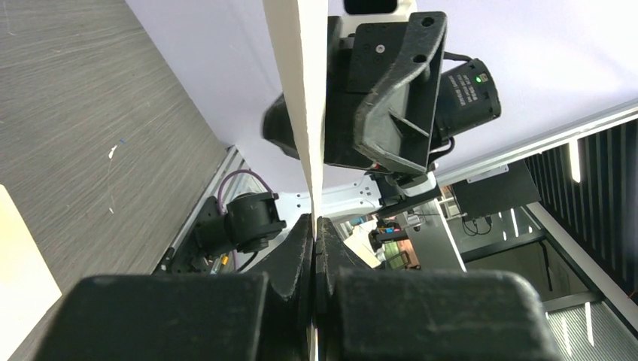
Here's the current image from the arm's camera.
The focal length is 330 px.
Quick one: how much further out is pixel column 618, row 279 than pixel column 317, row 79? About 3.48 m
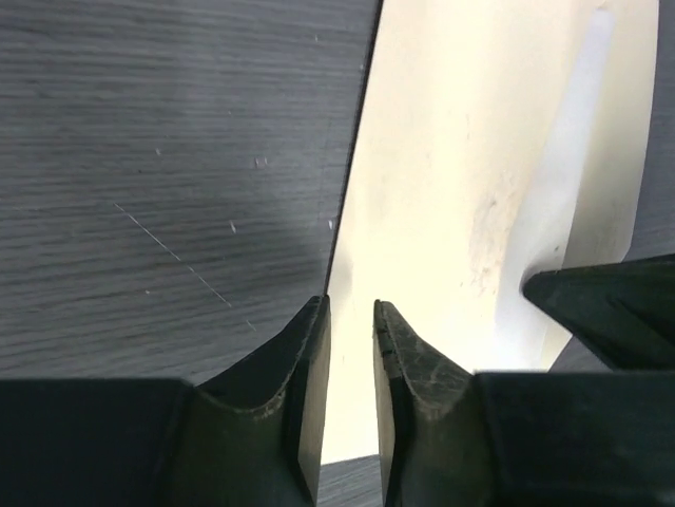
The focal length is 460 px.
Quick one: how much further out is pixel column 156, row 21 than pixel column 463, row 464? About 0.08 m
